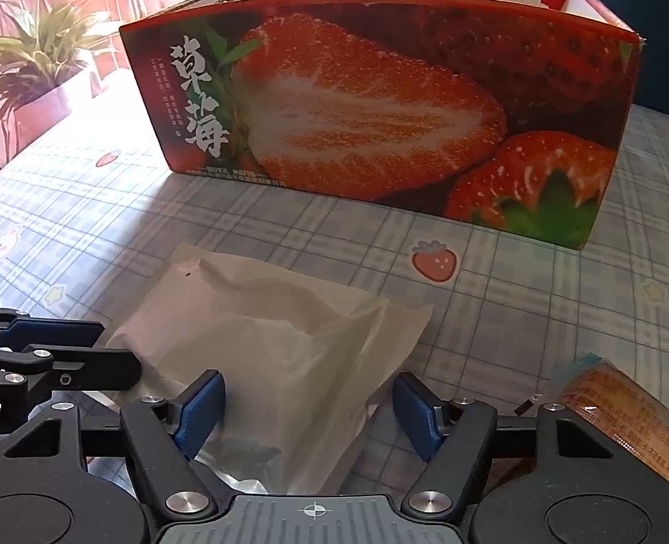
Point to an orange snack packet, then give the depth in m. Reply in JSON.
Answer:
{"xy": [650, 429], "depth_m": 0.099}

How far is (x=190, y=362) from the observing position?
160 mm

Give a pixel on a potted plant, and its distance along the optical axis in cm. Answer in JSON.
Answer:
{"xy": [31, 64], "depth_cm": 41.5}

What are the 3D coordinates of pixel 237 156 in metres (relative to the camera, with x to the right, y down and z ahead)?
(-0.066, -0.079, 0.270)

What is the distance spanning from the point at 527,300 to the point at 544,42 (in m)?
0.125

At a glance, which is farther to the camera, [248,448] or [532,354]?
[532,354]

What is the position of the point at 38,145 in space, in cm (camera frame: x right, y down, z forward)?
(-39.9, -17.7, 43.6)

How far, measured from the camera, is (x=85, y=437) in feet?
0.237

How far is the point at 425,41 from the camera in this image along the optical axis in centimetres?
16.6

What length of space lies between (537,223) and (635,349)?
89 millimetres

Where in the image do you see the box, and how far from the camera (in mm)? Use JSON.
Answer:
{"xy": [385, 114], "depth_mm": 204}

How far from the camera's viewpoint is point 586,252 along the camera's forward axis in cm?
21.2

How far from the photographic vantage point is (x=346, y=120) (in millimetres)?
216

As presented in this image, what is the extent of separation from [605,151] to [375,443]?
0.170 m

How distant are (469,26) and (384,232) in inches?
4.94

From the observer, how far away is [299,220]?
10.00 inches

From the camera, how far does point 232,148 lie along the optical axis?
0.875 ft

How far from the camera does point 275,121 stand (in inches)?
9.28

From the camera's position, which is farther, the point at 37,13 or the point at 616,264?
the point at 37,13
